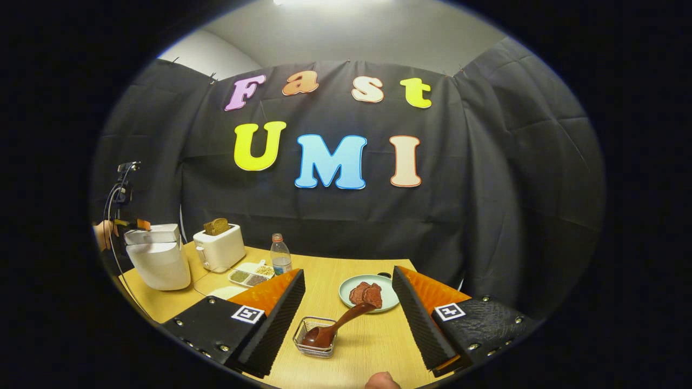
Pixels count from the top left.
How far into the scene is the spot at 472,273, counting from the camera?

589 millimetres

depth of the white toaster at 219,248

494 millimetres

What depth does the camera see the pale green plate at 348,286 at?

512 millimetres

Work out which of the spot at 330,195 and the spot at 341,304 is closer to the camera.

the spot at 341,304

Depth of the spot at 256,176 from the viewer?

889 millimetres

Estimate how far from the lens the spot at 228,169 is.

867 millimetres

